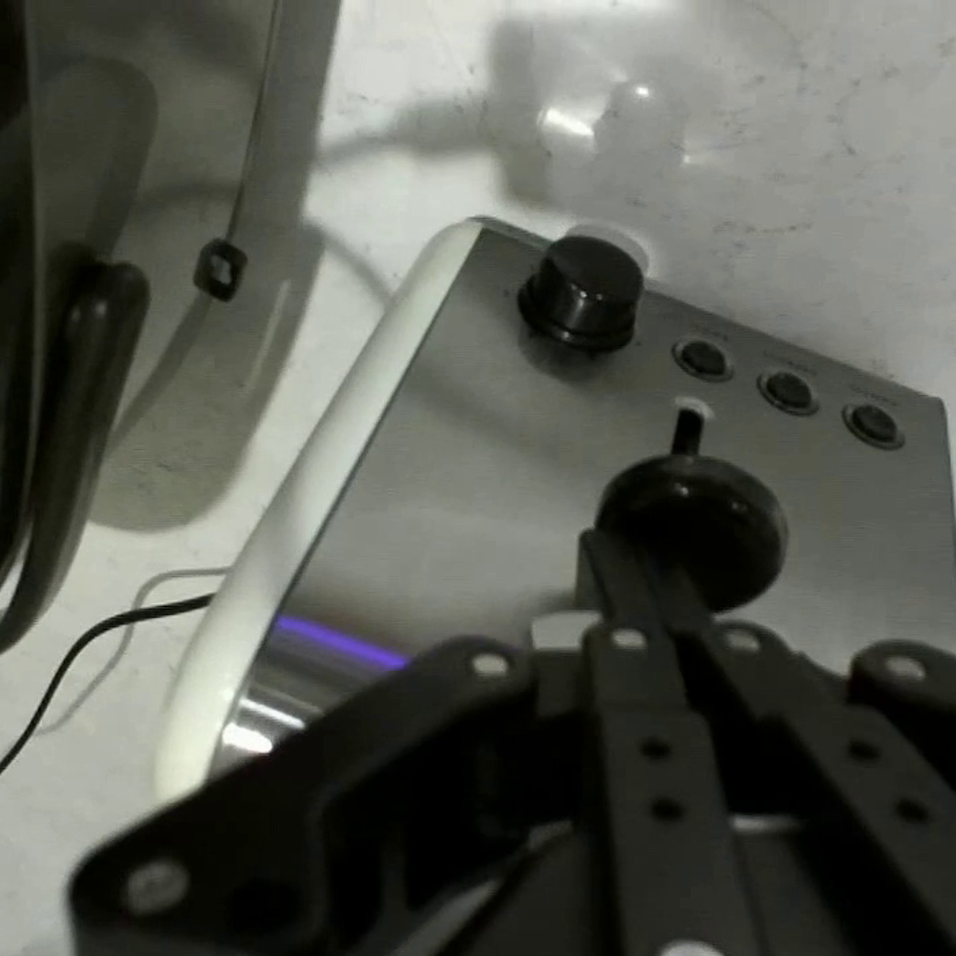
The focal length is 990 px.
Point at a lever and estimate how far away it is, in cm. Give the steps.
Position in the image: (715, 514)
Endpoints: (645, 461), (777, 579)
Apparent size = √((777 − 645)² + (579 − 461)²) = 177 px
Actual size ≈ 2.9 cm
Depth = focal length × actual size ÷ apparent size = 990 × 2.9 ÷ 177 = 16.2 cm
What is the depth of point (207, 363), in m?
0.367
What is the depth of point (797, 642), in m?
0.193
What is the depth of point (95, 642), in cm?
54.3
